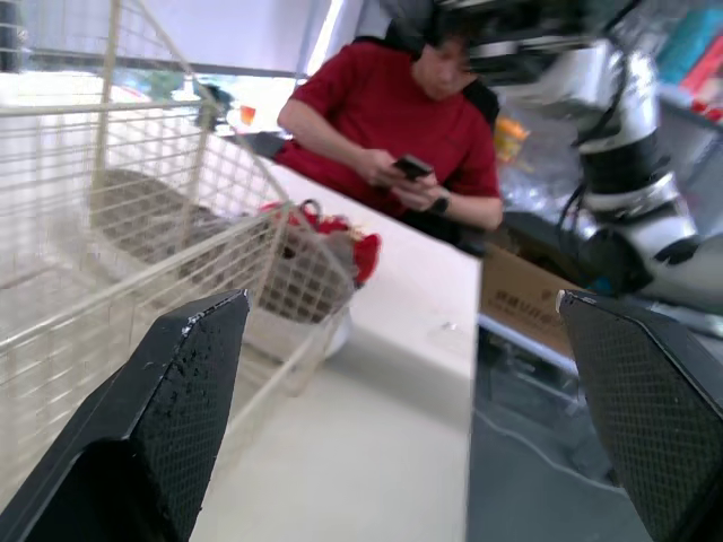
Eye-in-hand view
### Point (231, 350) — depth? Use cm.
9.0 centimeters

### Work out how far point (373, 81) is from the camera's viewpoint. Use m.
1.111 meters

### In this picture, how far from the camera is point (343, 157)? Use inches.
41.4 inches

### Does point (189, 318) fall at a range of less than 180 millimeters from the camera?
yes

